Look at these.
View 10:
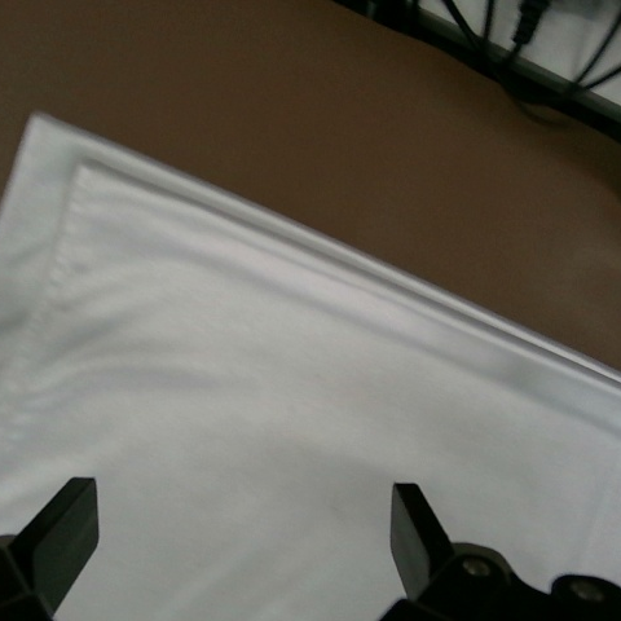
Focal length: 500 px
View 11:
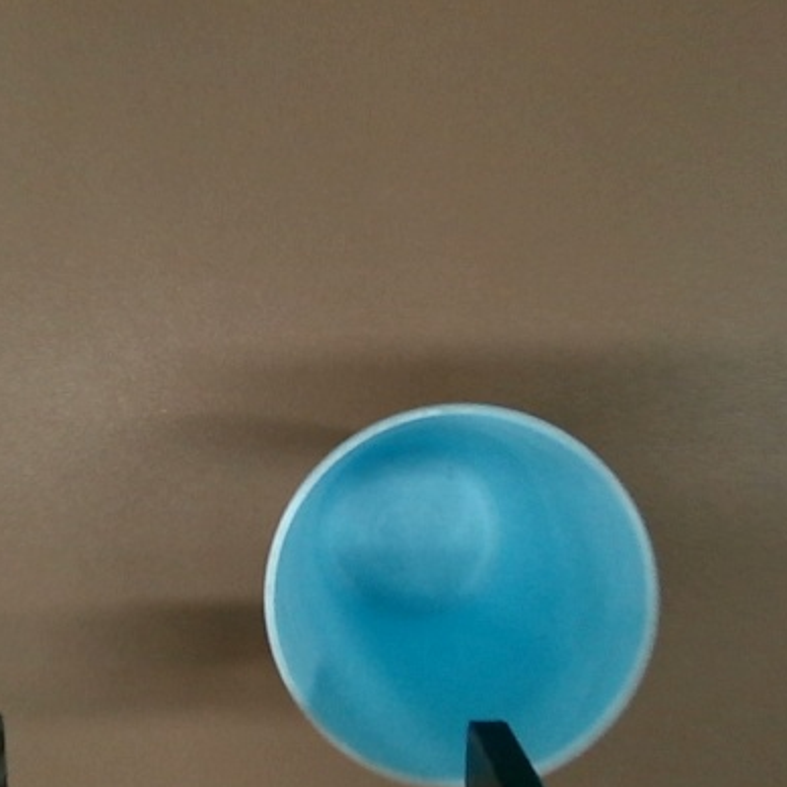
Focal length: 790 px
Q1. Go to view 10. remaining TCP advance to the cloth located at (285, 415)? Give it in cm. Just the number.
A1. 18.4

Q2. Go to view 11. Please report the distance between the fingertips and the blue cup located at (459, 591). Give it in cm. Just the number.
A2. 9.5

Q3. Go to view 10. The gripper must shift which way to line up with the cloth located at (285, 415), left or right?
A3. right

